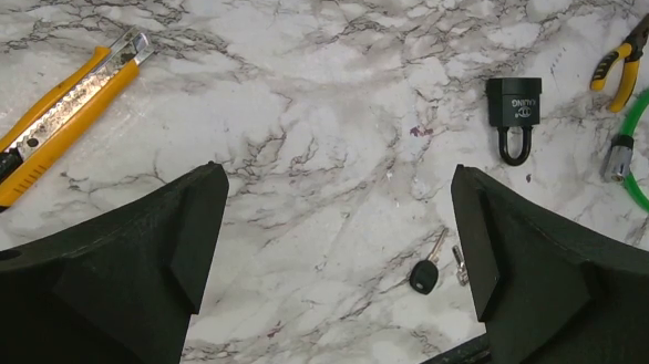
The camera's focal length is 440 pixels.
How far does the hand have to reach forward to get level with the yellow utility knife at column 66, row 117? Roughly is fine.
3 in
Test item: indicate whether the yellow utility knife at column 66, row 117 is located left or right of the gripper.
left
